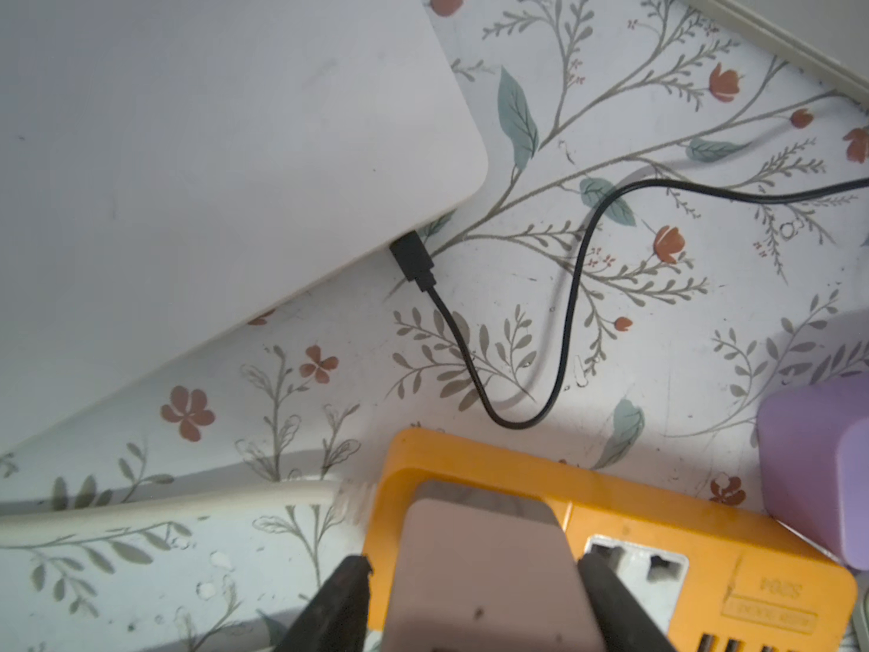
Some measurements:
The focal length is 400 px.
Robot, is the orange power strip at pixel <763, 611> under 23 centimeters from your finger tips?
yes
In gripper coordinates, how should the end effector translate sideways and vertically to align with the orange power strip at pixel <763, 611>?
8.6 centimeters to the right; 3.4 centimeters down
